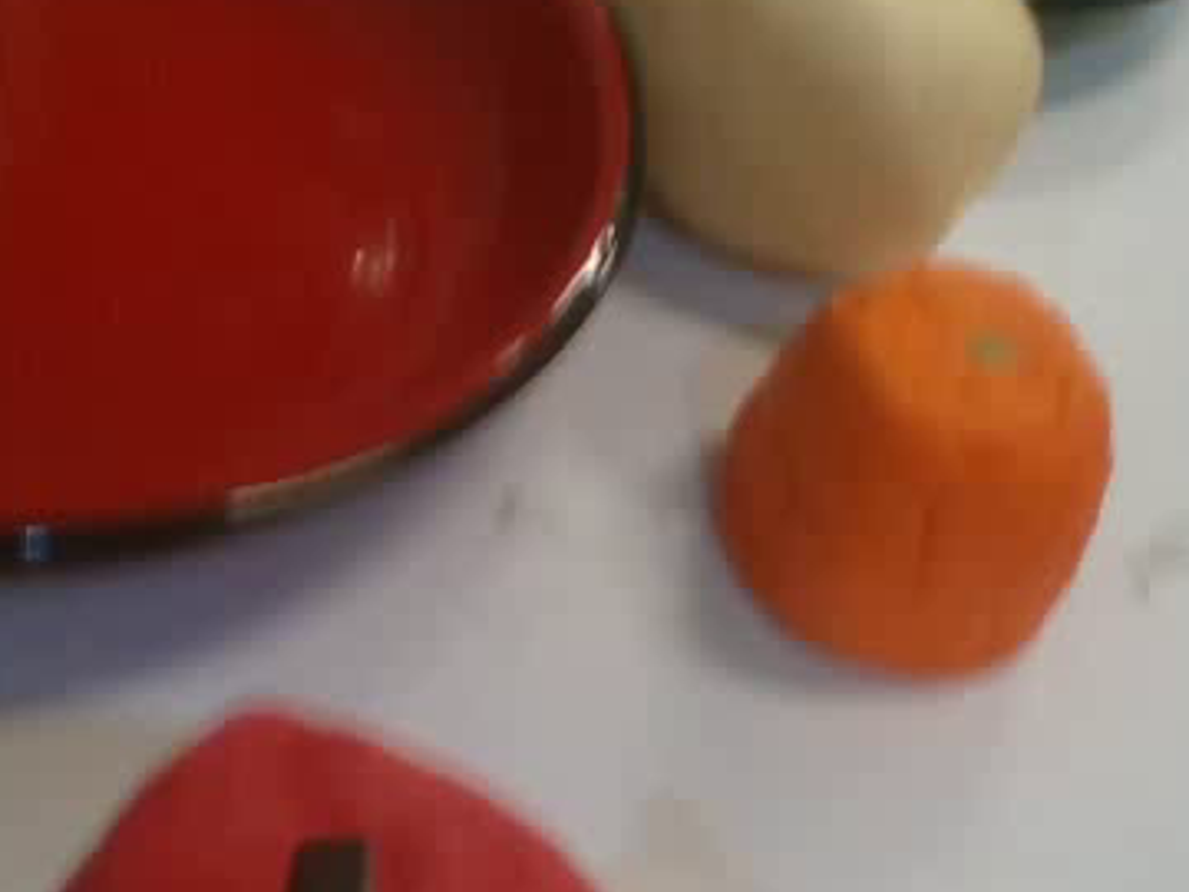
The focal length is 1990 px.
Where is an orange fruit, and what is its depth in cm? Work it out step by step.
Position in the image: (916, 470)
Edges: (829, 650), (1015, 277)
Size in the image = √((1015 - 829)² + (650 - 277)²) = 417 px
Real size ≈ 6.9 cm
Distance from the camera = focal length × real size / size in the image = 1990 × 6.9 / 417 = 32.9 cm
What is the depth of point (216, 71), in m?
0.40
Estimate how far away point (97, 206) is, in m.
0.37
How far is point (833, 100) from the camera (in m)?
0.36
